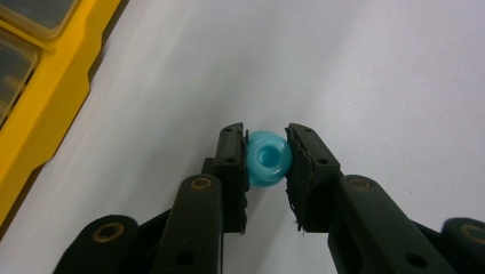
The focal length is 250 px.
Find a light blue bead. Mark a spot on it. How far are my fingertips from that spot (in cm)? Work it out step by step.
Where the fingertips would meet: at (263, 153), depth ≈ 11.4 cm
Light blue bead: at (270, 156), depth ≈ 9.8 cm
Ahead = object depth - fingertip depth = 9.8 - 11.4 = -1.6 cm
Right of the fingertips ≈ 0.1 cm
Down from the fingertips ≈ 0.0 cm
Distance = √(ahead² + right² + down²) = √((-1.6)² + 0.1² + 0.0²) = 1.6 cm
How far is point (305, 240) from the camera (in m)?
0.132
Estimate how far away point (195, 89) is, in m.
0.148
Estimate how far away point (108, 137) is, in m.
0.150
